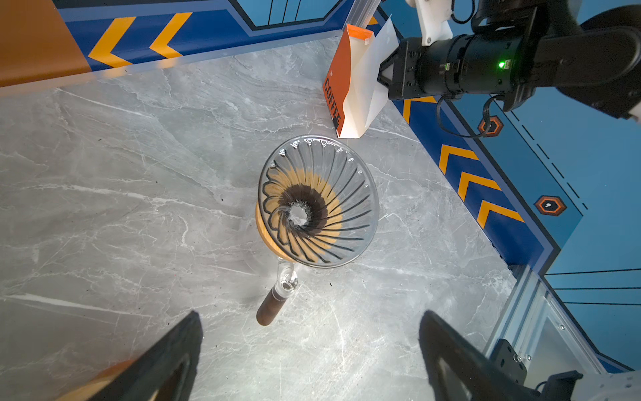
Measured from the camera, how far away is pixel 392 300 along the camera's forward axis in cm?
38.8

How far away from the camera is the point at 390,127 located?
1.763 feet

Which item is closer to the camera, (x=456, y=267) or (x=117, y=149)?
(x=117, y=149)

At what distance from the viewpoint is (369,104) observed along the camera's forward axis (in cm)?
42.6

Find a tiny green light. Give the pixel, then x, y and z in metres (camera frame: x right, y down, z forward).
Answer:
(501,64), at (0.183, -0.119, 0.218)

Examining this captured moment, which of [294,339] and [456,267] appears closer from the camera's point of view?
[294,339]

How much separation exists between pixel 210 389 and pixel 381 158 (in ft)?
1.505

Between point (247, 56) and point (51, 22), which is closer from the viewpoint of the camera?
point (51, 22)

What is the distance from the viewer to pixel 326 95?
48.3 cm

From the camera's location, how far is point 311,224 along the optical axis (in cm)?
24.7

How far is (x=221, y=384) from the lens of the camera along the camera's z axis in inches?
10.62

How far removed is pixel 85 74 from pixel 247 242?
34.6 centimetres

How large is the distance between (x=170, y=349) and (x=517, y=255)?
0.754m

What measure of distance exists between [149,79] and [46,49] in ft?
0.374

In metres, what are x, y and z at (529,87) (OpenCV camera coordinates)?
(0.212, -0.098, 0.218)

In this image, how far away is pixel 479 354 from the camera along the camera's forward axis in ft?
0.231

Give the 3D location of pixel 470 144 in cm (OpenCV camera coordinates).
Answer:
(38.0, -11.6, 54.1)

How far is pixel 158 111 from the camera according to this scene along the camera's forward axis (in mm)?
351
